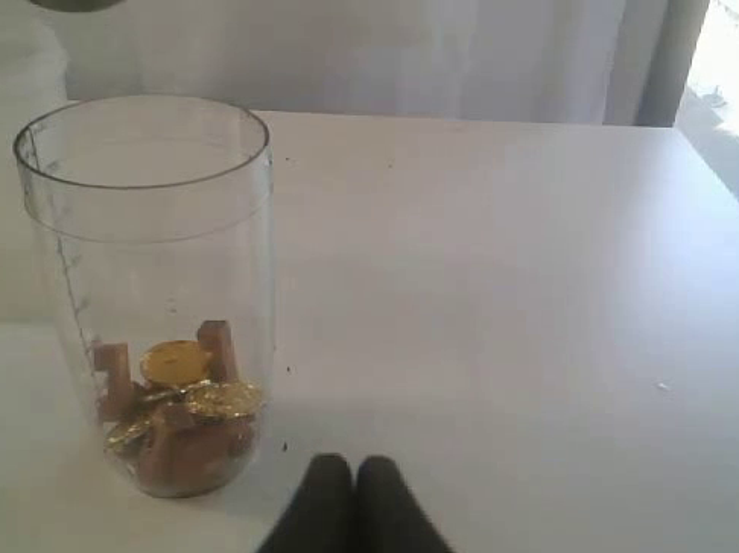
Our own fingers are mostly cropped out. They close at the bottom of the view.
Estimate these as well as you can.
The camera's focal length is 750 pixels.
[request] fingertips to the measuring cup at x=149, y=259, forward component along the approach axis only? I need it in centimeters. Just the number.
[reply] 14.6
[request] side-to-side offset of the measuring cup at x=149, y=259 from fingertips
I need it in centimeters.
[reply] left 6.6
